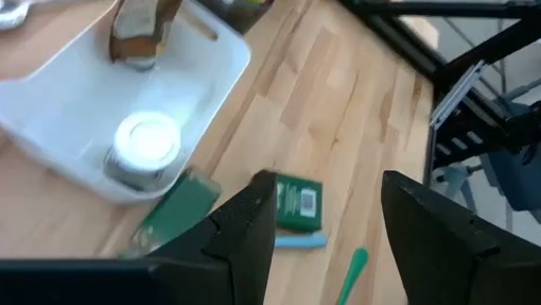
Q: Suppose the picture is shown in a mirror. Does the white-lidded jar then appear on the left? Return JSON.
A: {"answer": "no"}
Q: To protect a centred gripper from the white-lidded jar, on which side should a bumper pad go, right or left? Return JSON.
A: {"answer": "left"}
